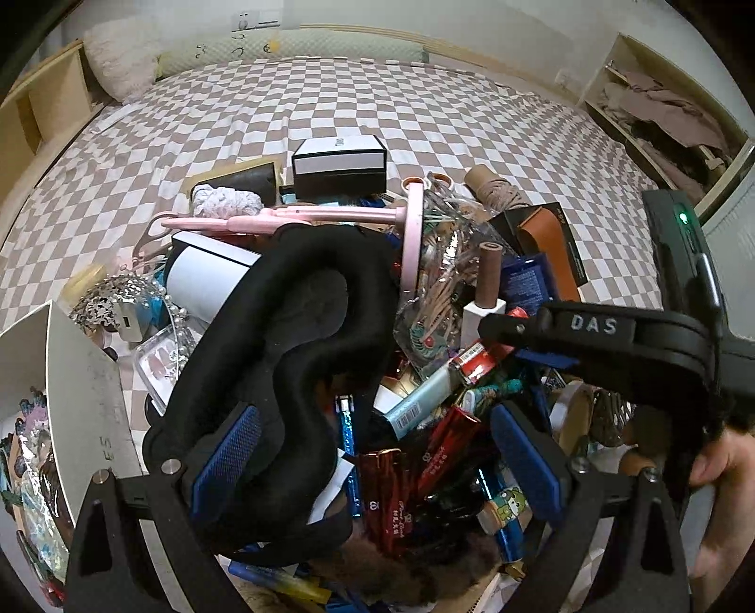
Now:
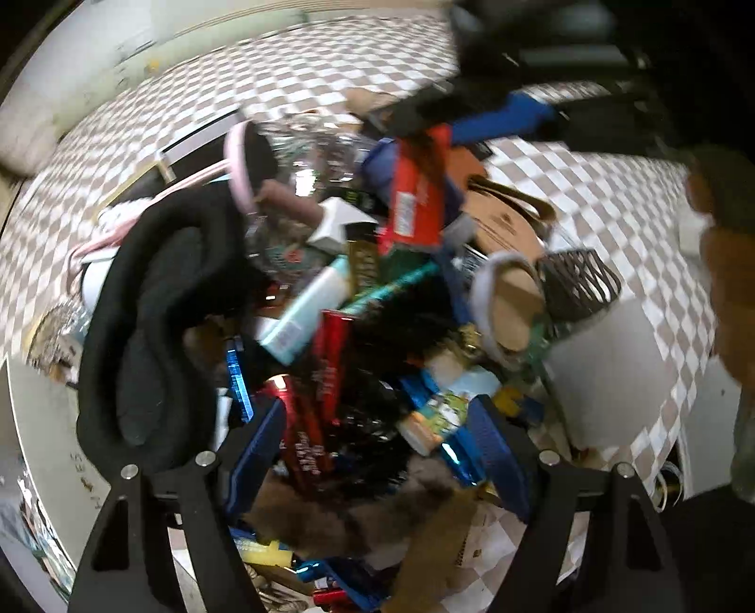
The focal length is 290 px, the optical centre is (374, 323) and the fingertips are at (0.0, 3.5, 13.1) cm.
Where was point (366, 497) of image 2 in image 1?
[441, 561]
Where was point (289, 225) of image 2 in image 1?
[429, 308]
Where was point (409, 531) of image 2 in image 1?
[465, 591]
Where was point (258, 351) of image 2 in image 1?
[376, 420]
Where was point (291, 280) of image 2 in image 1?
[420, 362]
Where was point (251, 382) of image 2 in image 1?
[359, 445]
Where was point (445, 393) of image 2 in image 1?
[513, 489]
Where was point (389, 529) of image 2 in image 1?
[455, 588]
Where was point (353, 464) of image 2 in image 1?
[425, 532]
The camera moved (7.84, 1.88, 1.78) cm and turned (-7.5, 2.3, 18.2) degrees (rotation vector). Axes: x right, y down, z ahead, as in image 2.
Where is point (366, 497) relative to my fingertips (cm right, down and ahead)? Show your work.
Match in image 1: (441, 561)
Lens distortion: too large to triangulate
Depth by eye ≈ 12.9 cm
Right of the camera ≈ -0.4 cm
Down from the camera ≈ 8.9 cm
From the fingertips = (right, down, depth) - fingertips = (-0.4, 8.9, 12.9) - (0.0, 3.5, 13.1) = (-0.4, 5.4, -0.2) cm
Between the fingers? no
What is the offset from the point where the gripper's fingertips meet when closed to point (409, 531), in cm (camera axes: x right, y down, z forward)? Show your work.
Match in image 1: (465, 591)
Lens distortion: too large to triangulate
Depth by eye ≈ 11.7 cm
Right of the camera ≈ 1.8 cm
Down from the camera ≈ 10.4 cm
From the fingertips = (right, down, depth) - fingertips = (1.8, 10.4, 11.7) - (0.0, 3.5, 13.1) = (1.8, 6.9, -1.4) cm
Between the fingers? no
